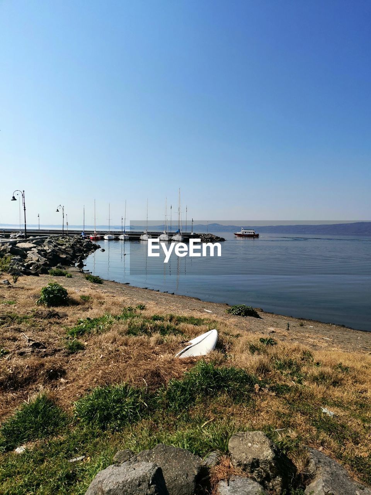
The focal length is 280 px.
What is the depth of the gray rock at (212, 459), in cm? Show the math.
Opposite edges: (204, 459), (220, 459)
Real size: about 22.2 cm
Apparent size = 220 - 204 = 16 px
Depth = focal length * real size / apparent size = 280 * 22.2 / 16 = 388.5 cm
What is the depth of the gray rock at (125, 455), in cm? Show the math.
Opposite edges: (113, 461), (134, 453)
Real size: about 30.9 cm
Apparent size = sqrt((134 - 113)^2 + (461 - 453)^2) = 22 px
Depth = focal length * real size / apparent size = 280 * 30.9 / 22 = 393.3 cm
